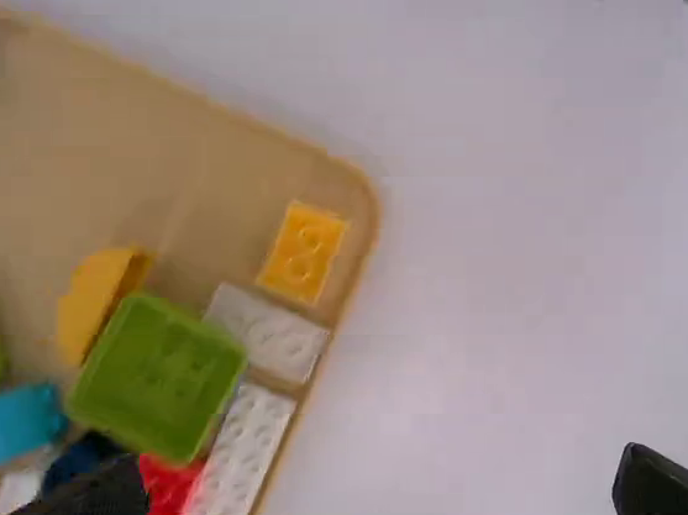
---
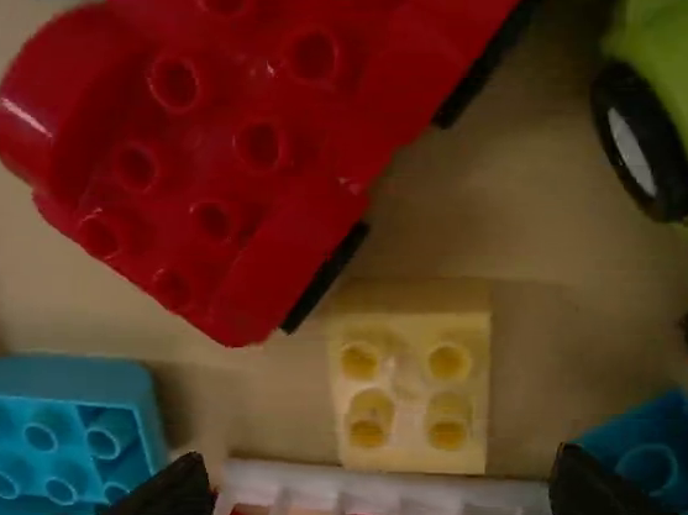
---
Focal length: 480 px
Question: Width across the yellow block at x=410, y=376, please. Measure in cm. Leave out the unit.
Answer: 3

